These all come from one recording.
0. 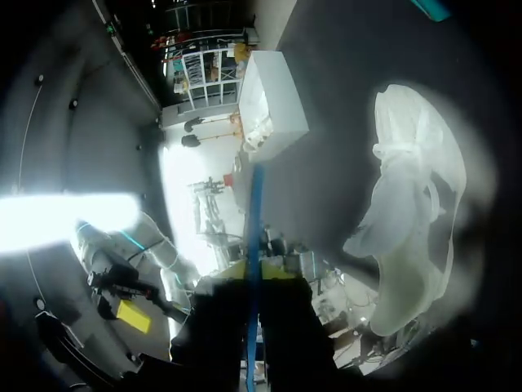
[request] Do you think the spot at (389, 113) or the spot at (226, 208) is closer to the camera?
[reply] the spot at (389, 113)
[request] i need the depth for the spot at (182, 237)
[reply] 436 cm
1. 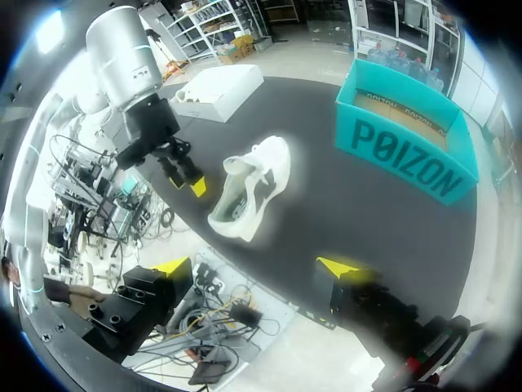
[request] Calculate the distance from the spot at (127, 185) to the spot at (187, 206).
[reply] 199 cm
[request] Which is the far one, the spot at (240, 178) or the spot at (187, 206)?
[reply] the spot at (187, 206)
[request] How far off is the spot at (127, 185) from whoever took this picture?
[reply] 183 cm
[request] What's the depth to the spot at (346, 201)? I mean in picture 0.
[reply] 33 cm
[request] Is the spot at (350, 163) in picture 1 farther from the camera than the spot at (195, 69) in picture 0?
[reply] no
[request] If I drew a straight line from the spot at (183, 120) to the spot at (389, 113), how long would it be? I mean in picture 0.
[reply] 529 cm
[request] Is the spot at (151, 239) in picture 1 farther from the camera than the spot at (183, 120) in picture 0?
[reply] no
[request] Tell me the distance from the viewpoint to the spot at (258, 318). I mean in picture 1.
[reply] 87 cm
